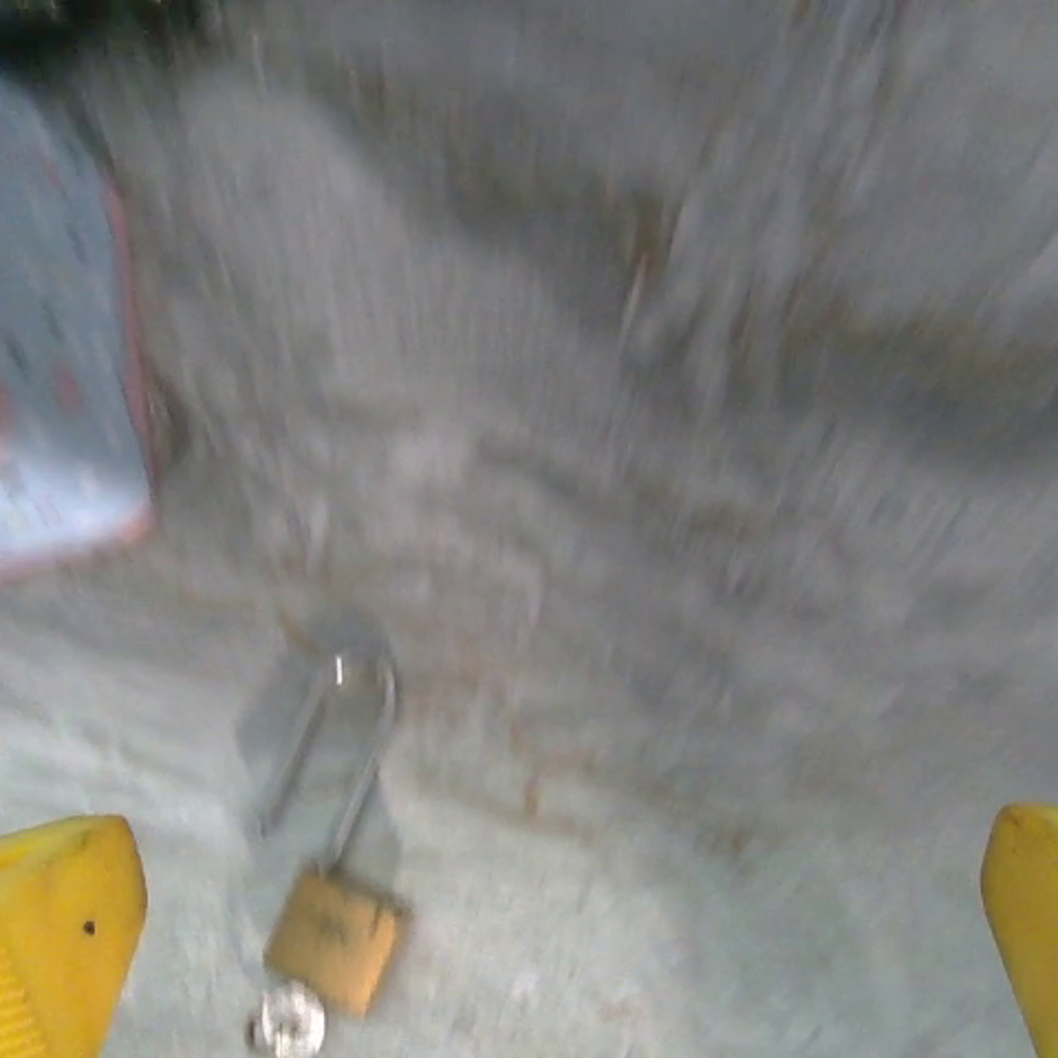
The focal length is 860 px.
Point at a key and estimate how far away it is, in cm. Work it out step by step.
Location: (289, 1019)
Opposite edges: (247, 1019), (325, 1019)
Size in the image = 325 - 247 = 78 px
Real size: about 2.1 cm
Distance from the camera = focal length * real size / size in the image = 860 * 2.1 / 78 = 23.2 cm
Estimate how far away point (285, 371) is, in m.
0.253
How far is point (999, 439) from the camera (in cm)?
21.6
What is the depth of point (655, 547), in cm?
22.6
